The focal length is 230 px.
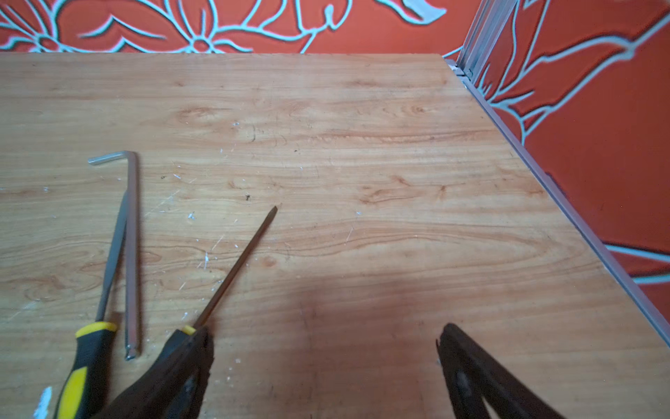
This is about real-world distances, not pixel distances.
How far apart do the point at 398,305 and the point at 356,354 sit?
0.136 feet

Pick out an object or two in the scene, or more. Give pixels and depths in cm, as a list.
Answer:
- hex key [132, 254]: 17.1 cm

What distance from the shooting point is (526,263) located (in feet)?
0.60

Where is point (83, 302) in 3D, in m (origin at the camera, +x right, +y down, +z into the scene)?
(-0.162, 0.062, 0.155)

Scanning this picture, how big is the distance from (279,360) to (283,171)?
0.489ft

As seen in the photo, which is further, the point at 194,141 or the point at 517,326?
the point at 194,141

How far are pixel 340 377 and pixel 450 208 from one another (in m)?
0.16

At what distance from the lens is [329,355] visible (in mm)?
144

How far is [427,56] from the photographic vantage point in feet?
1.28

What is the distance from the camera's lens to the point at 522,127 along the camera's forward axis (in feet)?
1.12

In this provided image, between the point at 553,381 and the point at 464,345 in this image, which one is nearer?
the point at 464,345

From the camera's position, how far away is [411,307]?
0.533 feet

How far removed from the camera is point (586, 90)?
261mm

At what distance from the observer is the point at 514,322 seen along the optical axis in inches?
6.25

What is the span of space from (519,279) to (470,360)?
0.14 meters

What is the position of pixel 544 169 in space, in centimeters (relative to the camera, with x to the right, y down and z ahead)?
(28.8, -4.1, 31.1)

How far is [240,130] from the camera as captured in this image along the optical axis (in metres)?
0.27

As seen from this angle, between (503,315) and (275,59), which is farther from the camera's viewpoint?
(275,59)
